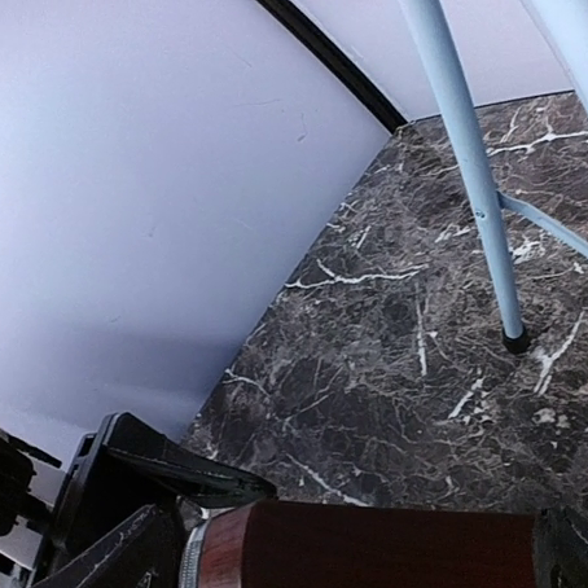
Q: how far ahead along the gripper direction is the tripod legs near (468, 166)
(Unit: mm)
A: 121 millimetres
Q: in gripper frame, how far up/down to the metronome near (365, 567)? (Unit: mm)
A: Down: 32 millimetres
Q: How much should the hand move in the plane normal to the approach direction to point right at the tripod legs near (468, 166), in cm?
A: Right: 4.8 centimetres, up: 6.6 centimetres
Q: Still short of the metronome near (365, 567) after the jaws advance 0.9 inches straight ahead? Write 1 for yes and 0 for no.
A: 0
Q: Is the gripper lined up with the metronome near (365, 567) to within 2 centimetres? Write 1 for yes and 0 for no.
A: 0
